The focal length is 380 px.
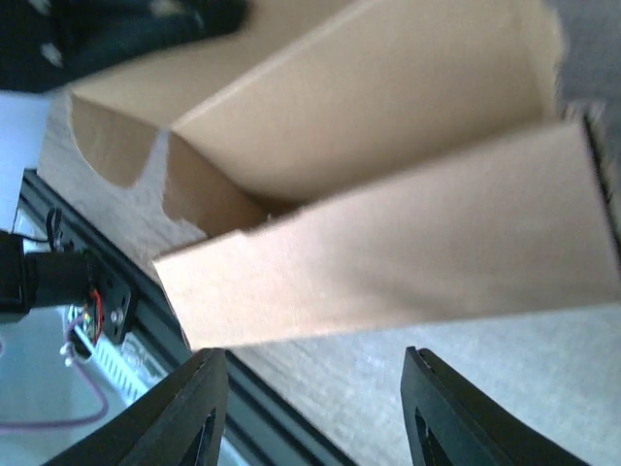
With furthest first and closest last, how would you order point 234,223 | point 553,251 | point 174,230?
point 174,230 > point 234,223 > point 553,251

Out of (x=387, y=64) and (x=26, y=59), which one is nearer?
(x=26, y=59)

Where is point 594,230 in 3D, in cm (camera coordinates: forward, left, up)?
(9.5, -7.2, 0.1)

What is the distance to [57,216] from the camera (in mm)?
496

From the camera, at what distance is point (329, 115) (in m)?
0.191

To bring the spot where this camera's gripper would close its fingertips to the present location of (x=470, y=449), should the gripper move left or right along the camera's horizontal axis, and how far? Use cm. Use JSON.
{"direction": "right", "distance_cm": 2.5}

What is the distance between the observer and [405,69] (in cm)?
16.6

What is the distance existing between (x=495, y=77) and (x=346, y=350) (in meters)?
0.174

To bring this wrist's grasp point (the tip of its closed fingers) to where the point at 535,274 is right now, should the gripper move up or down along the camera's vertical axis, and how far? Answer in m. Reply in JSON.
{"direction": "up", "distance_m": 0.023}

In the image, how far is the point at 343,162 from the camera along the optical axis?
21.8 centimetres

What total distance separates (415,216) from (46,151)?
2.070ft

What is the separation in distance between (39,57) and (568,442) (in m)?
0.261

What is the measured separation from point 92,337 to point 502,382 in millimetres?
427

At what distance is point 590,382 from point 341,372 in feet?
0.435

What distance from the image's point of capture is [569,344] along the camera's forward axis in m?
0.173

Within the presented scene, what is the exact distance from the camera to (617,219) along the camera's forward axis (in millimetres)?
95

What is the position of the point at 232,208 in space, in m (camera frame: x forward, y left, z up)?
(0.241, 0.048, 0.016)

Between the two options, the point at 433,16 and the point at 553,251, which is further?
the point at 433,16

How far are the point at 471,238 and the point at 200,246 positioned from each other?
112mm

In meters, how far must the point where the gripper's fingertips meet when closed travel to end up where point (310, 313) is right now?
0.052

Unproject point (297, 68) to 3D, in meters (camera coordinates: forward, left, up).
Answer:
(0.171, 0.005, 0.074)

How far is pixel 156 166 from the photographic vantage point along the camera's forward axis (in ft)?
1.258

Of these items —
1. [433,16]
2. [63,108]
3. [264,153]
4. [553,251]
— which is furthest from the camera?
[63,108]

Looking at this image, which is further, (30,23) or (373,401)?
(373,401)

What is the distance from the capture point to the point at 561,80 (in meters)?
0.179

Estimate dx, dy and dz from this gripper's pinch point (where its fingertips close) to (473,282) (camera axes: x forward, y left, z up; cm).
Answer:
(1.8, -4.8, 1.9)

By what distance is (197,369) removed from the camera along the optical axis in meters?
0.079
